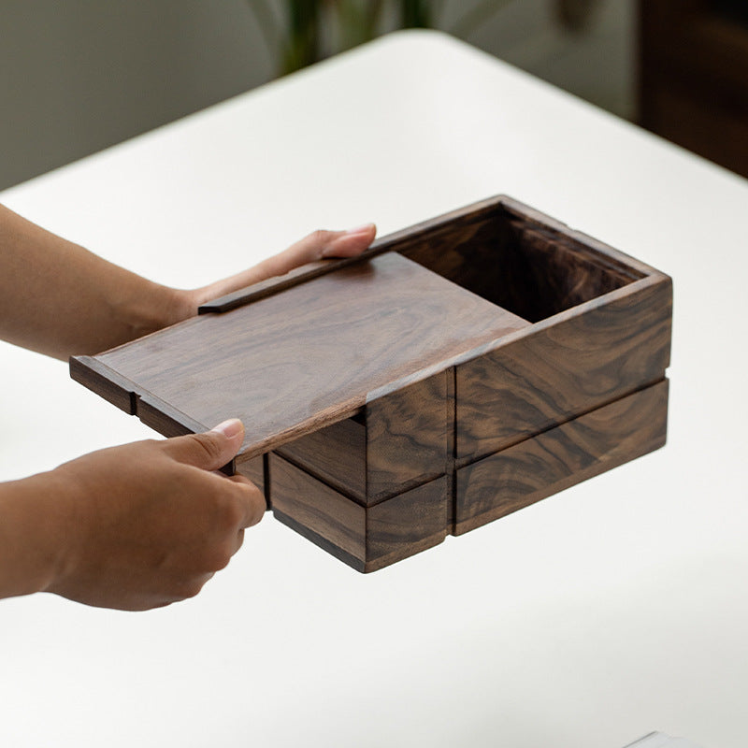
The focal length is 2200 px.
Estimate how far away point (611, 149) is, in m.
1.429
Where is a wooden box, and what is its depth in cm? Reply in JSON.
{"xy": [416, 379], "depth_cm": 96.6}
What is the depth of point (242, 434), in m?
0.934
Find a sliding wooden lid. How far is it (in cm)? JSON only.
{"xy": [298, 352], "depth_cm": 100.2}
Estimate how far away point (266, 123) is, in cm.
148.0
